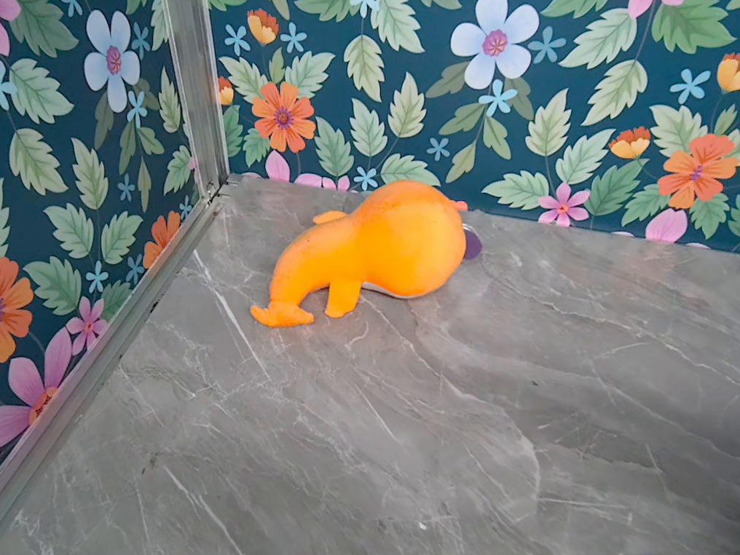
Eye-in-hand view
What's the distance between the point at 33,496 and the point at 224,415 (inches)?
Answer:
5.9 inches
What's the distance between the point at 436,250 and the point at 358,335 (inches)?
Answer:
4.2 inches
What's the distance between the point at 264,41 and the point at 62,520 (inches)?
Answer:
20.4 inches
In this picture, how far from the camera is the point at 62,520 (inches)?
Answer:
13.0 inches
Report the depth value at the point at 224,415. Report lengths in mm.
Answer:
404 millimetres
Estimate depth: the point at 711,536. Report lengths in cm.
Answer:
36.4 centimetres
